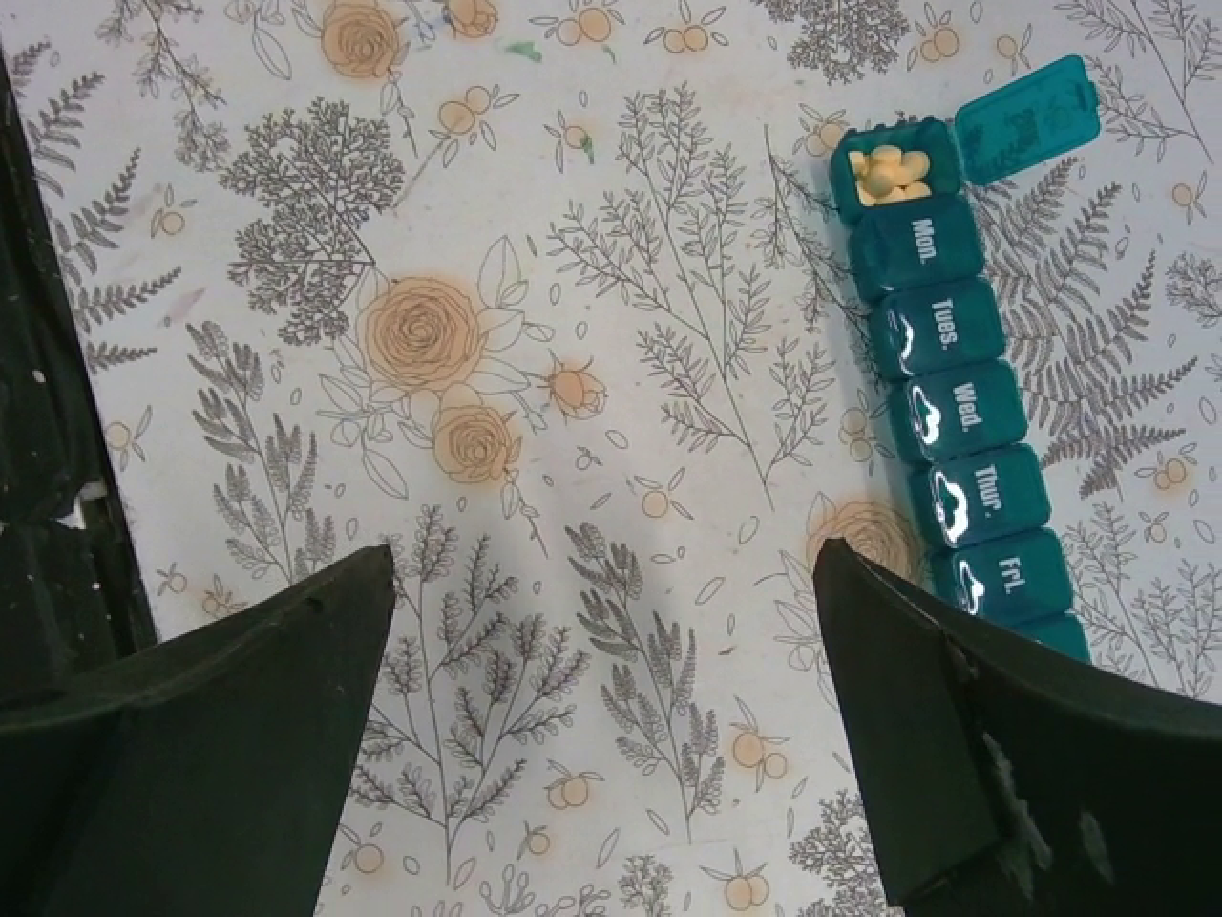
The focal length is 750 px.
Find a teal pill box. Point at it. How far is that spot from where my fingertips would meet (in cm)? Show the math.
Where the fingertips would meet: pixel (604, 563), depth ≈ 14.9 cm
Teal pill box: pixel (927, 329), depth ≈ 24.6 cm
Forward = object depth - fingertip depth = 24.6 - 14.9 = 9.7 cm
Right of the fingertips ≈ 10.5 cm
Down from the fingertips ≈ -6.4 cm
Straight-line distance = sqrt(forward^2 + right^2 + down^2) = sqrt(9.7^2 + 10.5^2 + (-6.4)^2) = 15.7 cm
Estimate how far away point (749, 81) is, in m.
0.27
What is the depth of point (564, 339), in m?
0.26
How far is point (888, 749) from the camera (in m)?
0.11
